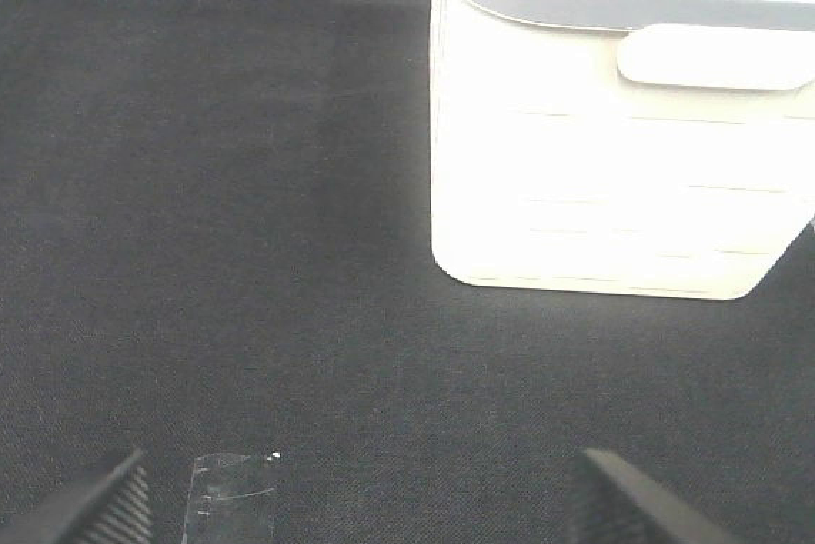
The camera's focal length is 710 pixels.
Right or left: which way to slide the gripper toward the smooth white box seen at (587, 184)?
Right.
In the direction the gripper is pointing, how far off is the smooth white box in cm? Spell it out.
Twenty-nine centimetres.
